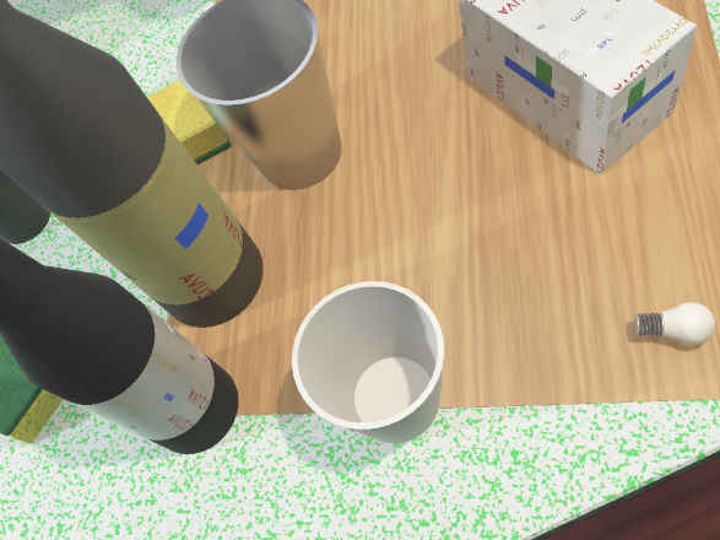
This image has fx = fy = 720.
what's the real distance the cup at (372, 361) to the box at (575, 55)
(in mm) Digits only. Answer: 217
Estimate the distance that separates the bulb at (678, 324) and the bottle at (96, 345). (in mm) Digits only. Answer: 304
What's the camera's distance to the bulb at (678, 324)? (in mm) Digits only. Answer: 399
